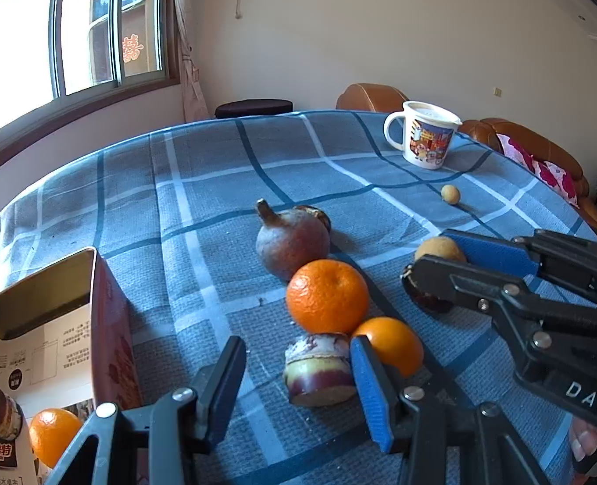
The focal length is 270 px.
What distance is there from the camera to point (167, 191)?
0.921 ft

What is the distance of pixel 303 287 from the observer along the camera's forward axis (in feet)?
0.465

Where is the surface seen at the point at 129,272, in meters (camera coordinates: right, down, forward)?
(-0.139, 0.021, 0.189)

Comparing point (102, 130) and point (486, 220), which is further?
point (102, 130)

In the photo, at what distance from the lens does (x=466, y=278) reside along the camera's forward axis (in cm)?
9.4

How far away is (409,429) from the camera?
0.180 ft

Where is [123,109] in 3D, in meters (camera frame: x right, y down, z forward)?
(-1.059, -0.859, 1.250)

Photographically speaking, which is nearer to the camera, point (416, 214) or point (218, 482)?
point (218, 482)

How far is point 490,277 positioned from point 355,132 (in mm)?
388

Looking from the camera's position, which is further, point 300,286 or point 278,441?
point 300,286

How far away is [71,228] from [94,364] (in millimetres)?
251

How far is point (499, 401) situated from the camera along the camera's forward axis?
10.8 cm

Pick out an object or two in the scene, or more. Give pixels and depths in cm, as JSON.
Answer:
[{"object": "stem", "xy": [267, 213], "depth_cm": 16.9}, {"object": "blue checked tablecloth", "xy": [198, 202], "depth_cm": 26.3}, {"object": "large orange mandarin", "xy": [327, 297], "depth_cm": 13.6}]

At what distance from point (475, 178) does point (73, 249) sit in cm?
56.7

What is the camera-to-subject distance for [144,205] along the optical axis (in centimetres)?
26.8

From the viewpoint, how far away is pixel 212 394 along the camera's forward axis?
7.3 cm

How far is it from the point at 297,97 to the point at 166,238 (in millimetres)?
2370

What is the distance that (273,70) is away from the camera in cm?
203.8
